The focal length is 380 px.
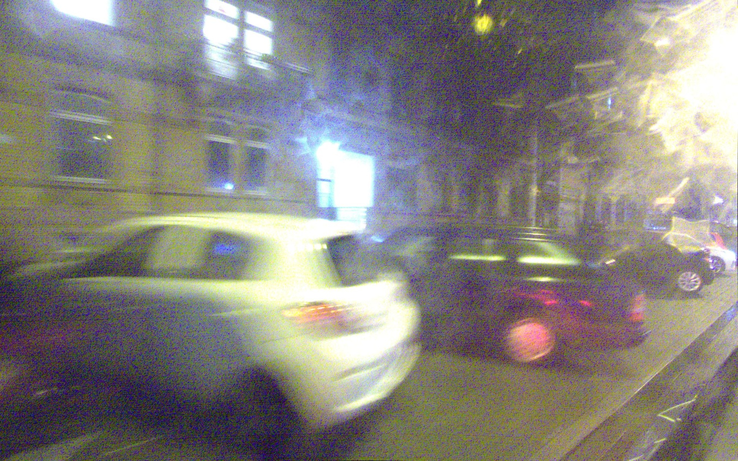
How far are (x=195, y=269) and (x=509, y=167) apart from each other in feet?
66.2

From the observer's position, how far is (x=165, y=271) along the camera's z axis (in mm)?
2754

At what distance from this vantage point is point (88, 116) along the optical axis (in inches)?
367

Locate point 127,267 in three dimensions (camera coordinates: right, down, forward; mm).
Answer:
(-1960, 328, 3160)

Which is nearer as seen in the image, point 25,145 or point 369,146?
point 25,145

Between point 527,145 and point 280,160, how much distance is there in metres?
16.5

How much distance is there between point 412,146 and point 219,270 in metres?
14.1

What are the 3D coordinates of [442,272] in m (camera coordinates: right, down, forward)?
(1.02, 0.59, 5.00)

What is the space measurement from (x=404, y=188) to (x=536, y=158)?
37.9 feet

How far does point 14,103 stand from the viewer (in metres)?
8.30

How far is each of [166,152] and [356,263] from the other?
882cm

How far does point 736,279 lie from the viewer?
11.6 meters

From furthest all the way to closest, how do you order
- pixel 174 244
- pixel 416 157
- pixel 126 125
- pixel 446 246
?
pixel 416 157 → pixel 126 125 → pixel 446 246 → pixel 174 244

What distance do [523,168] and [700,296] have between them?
14833mm

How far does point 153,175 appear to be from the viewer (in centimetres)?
1000

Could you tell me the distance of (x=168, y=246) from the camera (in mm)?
2773

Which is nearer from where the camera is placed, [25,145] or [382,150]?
[25,145]

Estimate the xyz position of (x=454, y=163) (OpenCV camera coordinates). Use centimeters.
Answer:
(428, -286, 1807)

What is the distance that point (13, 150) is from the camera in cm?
831

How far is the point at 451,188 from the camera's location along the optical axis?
59.3 feet

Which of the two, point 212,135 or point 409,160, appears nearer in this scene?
point 212,135

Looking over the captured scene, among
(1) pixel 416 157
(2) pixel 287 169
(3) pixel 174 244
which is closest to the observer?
(3) pixel 174 244

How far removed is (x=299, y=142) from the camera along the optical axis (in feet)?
41.7
